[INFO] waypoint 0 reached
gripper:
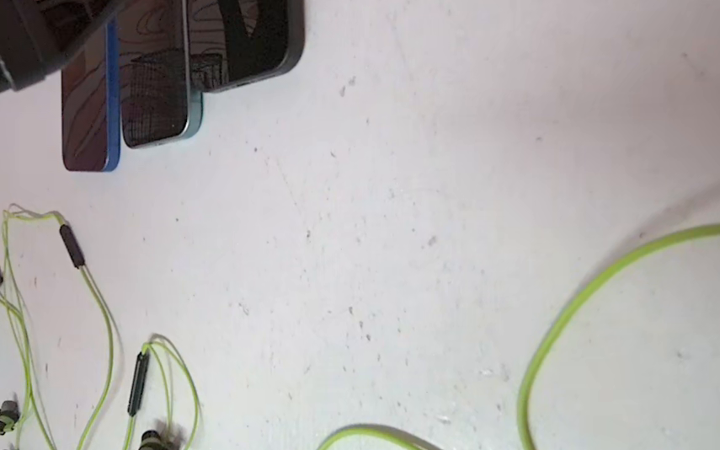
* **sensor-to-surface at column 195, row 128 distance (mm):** 276
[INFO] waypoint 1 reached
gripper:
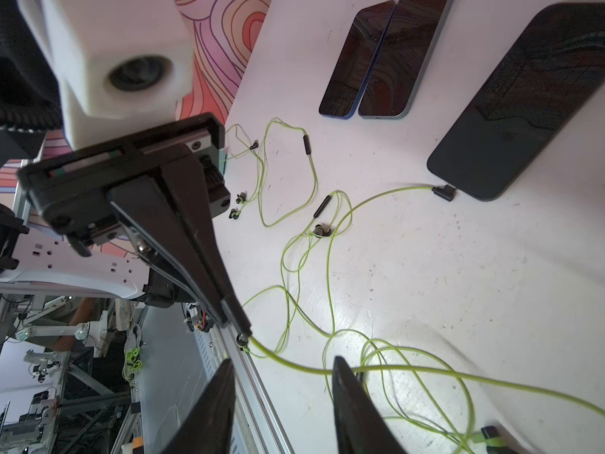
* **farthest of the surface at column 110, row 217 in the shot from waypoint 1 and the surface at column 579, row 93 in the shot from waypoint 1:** surface at column 579, row 93 in the shot from waypoint 1
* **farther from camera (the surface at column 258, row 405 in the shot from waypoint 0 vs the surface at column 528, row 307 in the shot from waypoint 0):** surface at column 258, row 405 in the shot from waypoint 0
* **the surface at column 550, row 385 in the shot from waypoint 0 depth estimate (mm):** 172
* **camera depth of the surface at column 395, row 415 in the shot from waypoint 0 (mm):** 206
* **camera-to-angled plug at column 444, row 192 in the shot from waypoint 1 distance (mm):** 259
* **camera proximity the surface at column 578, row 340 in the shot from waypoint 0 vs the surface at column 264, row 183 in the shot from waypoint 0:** surface at column 578, row 340 in the shot from waypoint 0
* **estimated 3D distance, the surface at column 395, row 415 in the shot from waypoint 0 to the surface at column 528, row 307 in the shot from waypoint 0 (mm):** 63
